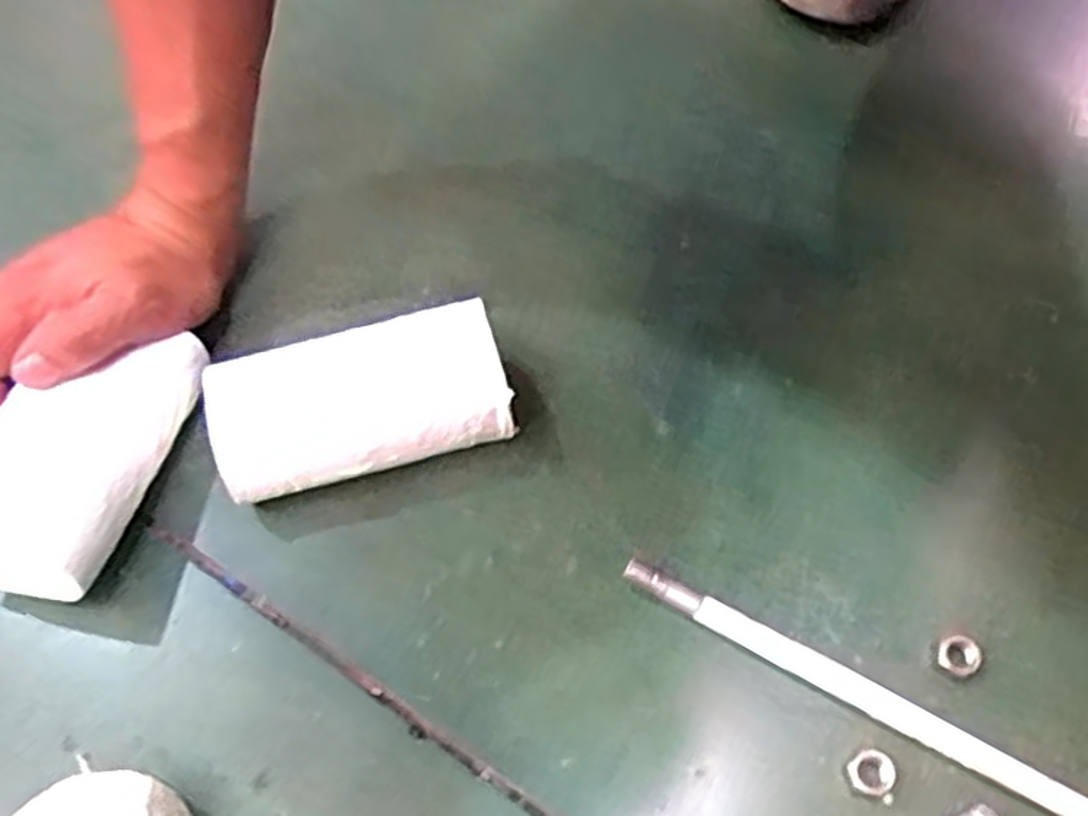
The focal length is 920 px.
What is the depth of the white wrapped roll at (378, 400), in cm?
42.3
